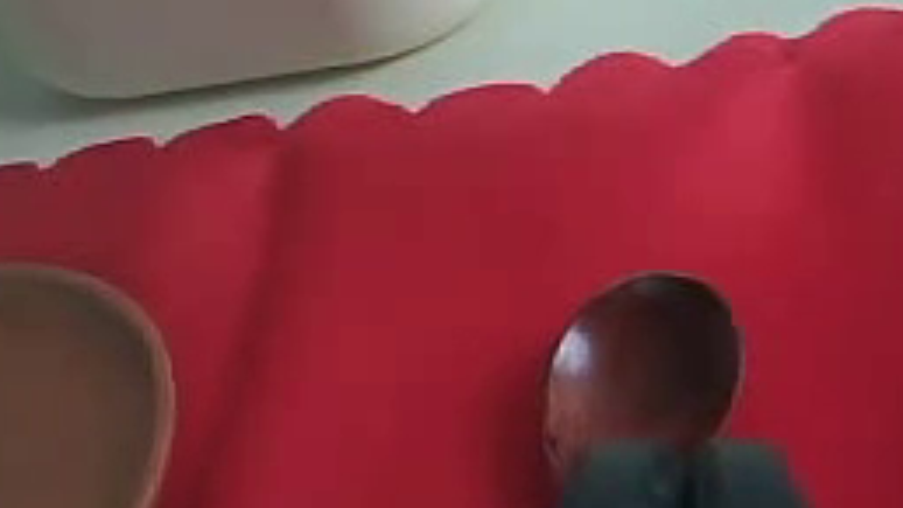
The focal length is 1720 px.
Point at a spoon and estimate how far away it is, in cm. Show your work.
Position in the image: (649, 366)
Opposite edges: (546, 389), (740, 343)
Apparent size = √((740 − 546)² + (389 − 343)²) = 199 px
Actual size ≈ 4.1 cm
Depth = focal length × actual size ÷ apparent size = 1720 × 4.1 ÷ 199 = 35.4 cm
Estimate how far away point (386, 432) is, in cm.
36.6
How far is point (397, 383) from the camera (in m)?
0.377
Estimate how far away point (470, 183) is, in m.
0.426
